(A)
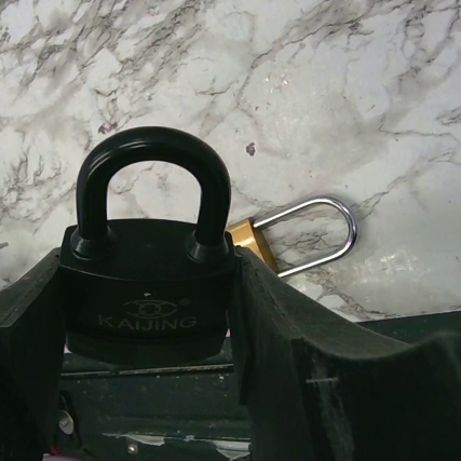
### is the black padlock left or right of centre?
Left.

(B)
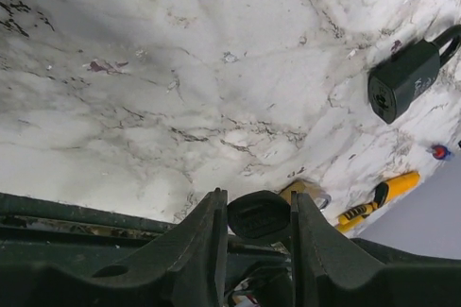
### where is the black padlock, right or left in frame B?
Right.

